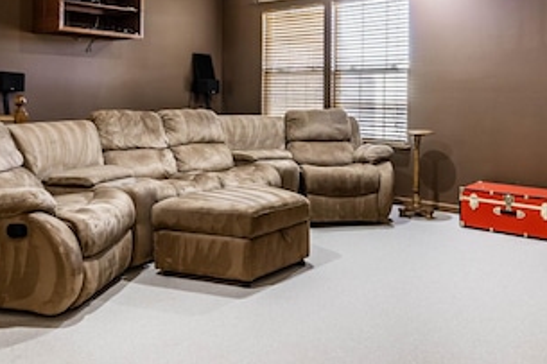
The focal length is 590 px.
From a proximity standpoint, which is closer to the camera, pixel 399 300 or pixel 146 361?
pixel 146 361

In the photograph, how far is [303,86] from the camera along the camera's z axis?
6518 mm

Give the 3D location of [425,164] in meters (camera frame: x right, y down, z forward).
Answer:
(1.45, -0.19, 5.67)

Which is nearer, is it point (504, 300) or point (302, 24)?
point (504, 300)

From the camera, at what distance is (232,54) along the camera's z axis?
23.3 feet

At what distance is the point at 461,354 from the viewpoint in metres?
2.57

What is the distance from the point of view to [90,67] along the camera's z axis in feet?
19.1

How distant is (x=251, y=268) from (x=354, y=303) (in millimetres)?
618

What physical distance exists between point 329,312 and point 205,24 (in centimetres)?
480

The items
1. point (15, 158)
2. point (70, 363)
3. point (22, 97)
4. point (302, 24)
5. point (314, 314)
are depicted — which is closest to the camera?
point (70, 363)

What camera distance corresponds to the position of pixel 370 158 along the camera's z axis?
17.0 ft

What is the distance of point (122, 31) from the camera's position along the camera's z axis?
5625 mm

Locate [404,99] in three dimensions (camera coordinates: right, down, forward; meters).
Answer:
(1.28, -0.82, 5.76)

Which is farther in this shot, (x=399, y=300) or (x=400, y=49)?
(x=400, y=49)

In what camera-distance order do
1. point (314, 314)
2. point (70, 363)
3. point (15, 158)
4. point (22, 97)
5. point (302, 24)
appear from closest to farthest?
point (70, 363) < point (314, 314) < point (15, 158) < point (22, 97) < point (302, 24)

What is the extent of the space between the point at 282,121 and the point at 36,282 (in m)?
3.44

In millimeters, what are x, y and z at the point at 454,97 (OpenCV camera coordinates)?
(1662, -785, 5390)

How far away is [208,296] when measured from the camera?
3.28 metres

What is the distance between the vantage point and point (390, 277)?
3638mm

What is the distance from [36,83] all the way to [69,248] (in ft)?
9.82

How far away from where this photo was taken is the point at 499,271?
3.77m

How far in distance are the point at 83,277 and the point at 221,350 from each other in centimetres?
88

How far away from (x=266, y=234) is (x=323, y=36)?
11.0ft
